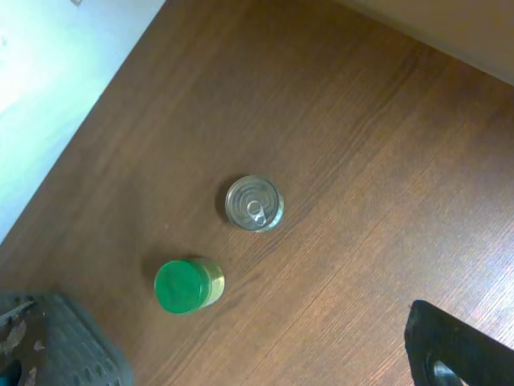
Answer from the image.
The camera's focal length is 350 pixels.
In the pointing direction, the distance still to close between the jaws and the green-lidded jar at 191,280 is 27 cm.
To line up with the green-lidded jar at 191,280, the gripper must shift left.
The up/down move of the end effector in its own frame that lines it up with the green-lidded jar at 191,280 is 20 cm down.
